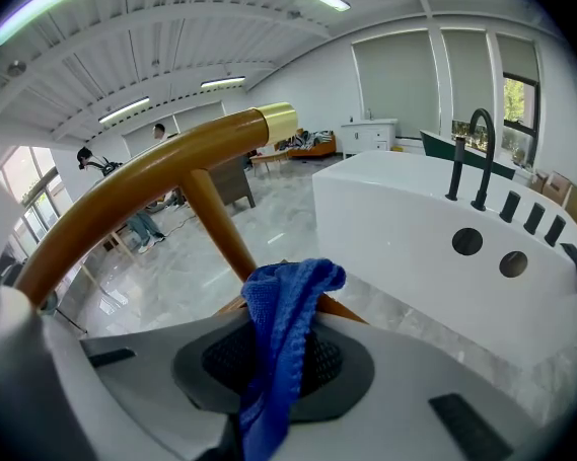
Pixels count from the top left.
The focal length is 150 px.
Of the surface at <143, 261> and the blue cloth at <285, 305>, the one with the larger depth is the surface at <143, 261>.
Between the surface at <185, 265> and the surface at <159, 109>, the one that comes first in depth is the surface at <185, 265>.
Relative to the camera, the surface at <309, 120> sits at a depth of 3.46 m.
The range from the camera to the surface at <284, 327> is 0.07 m.
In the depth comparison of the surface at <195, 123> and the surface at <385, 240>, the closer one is the surface at <385, 240>.
